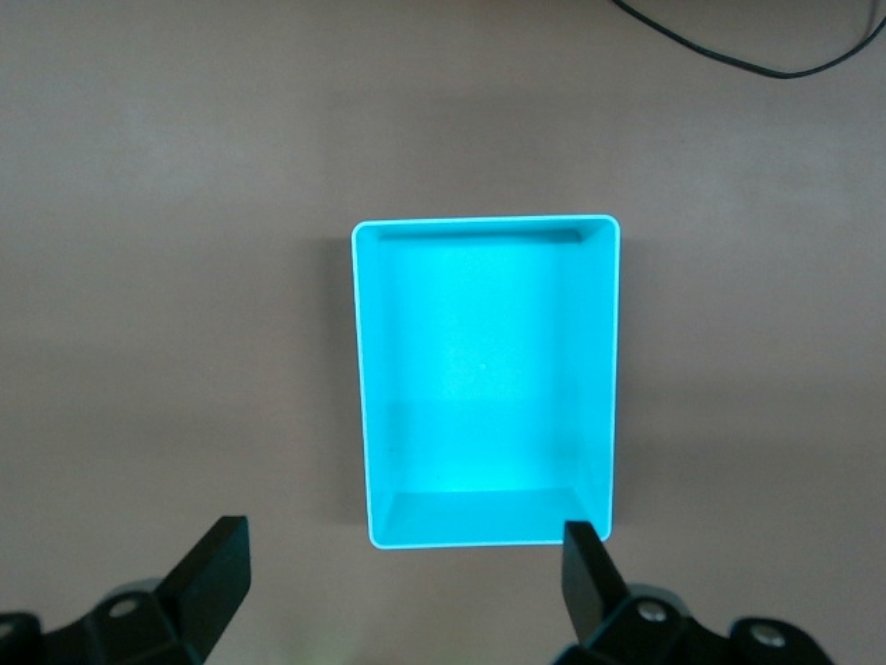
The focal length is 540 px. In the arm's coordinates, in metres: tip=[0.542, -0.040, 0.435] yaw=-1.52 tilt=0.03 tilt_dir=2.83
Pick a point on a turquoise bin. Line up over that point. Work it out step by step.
Turquoise bin: pixel (485, 376)
Where the gripper would land: (437, 330)
Offset right in the image ≈ 0.053 m
Offset up in the image ≈ -0.054 m
Image right, in the arm's axes = (cos(yaw), sin(yaw)) = (cos(-1.52), sin(-1.52)) = (0.051, -0.999)
Image up, in the arm's axes = (-sin(yaw), cos(yaw)) = (0.999, 0.051)
Move = offset right × image right + offset up × image up = 0.053 × (0.051, -0.999) + (-0.054) × (0.999, 0.051) = (-0.051, -0.056) m
New position = tip + move = (0.542, -0.040) + (-0.051, -0.056) = (0.491, -0.096) m
Distance to move = √((-0.051)² + (-0.056)²) = 0.076 m
Lined up before the move (within 0.02 m)? 0.076 ≥ 0.02, so no
